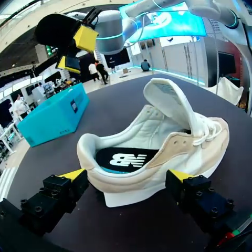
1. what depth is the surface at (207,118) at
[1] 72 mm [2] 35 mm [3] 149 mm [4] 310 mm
[3]
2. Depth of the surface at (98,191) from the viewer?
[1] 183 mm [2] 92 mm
[1]
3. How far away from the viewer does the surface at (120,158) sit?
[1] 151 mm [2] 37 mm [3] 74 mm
[1]
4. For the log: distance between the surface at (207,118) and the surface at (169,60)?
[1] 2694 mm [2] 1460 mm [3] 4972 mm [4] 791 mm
[3]
